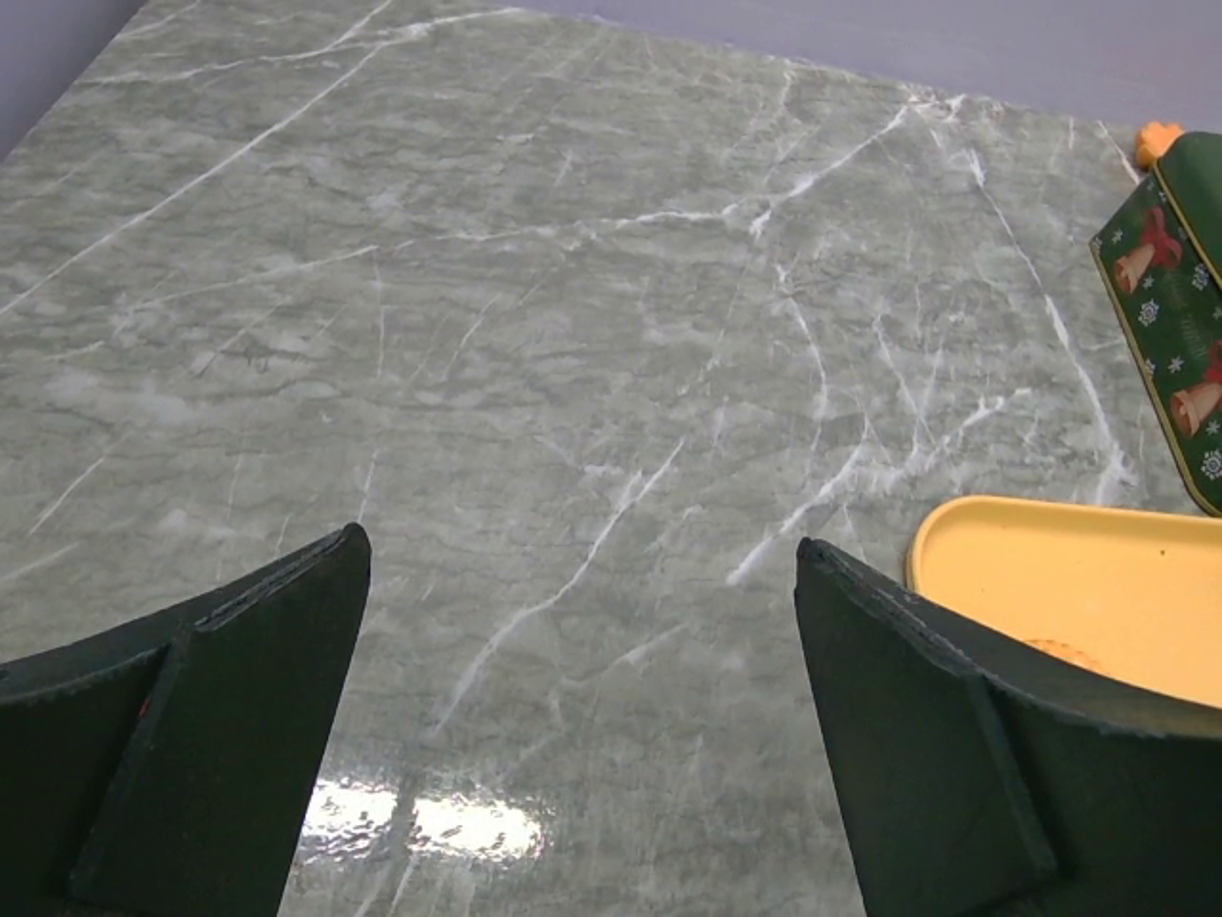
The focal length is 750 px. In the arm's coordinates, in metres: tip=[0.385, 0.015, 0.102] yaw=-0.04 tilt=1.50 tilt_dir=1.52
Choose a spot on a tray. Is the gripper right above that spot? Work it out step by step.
Tray: at (1070, 583)
Going straight down, the gripper lands at: (548, 693)
Offset right in the picture ≈ 0.180 m
Offset up in the picture ≈ 0.046 m
Picture right, in the arm's axes = (cos(yaw), sin(yaw)) = (cos(-0.04), sin(-0.04)) = (0.999, -0.040)
Picture up, in the arm's axes = (-sin(yaw), cos(yaw)) = (0.040, 0.999)
Move = offset right * picture right + offset up * picture up = 0.180 * (0.999, -0.040) + 0.046 * (0.040, 0.999) = (0.182, 0.039) m
New position = tip + move = (0.385, 0.015) + (0.182, 0.039) = (0.567, 0.054) m
Distance to move = sqrt(0.182^2 + 0.039^2) = 0.186 m
Lined up (within 0.02 m)? 0.186 >= 0.02, so no
